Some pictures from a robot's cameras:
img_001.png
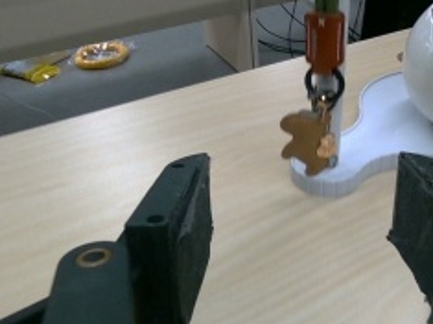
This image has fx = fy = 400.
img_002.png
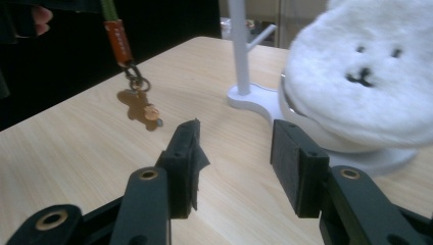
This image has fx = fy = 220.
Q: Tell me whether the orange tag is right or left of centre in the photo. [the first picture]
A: right
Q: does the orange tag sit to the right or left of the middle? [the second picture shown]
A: left
